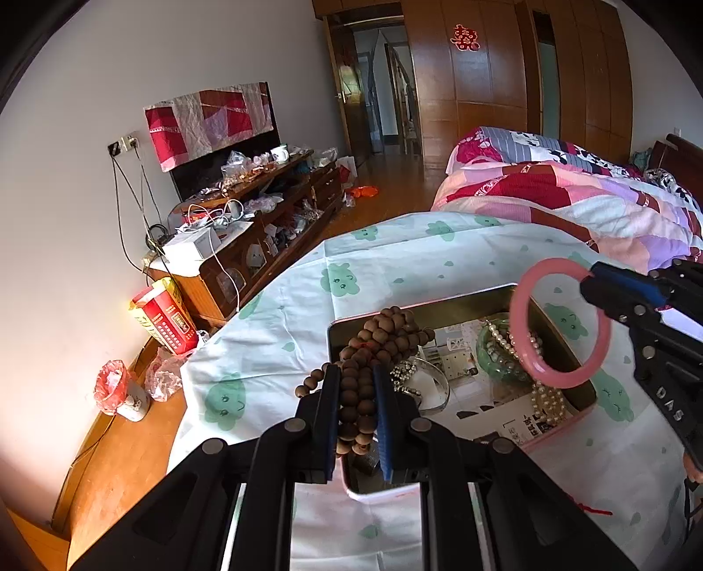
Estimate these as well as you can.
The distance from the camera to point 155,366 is 940 millimetres.
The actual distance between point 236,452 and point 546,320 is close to 254 millimetres.
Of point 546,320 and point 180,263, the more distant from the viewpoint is point 180,263.
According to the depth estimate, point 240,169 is 1181 millimetres from the camera.
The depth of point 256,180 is 1151 millimetres.
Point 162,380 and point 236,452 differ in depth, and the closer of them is point 236,452.
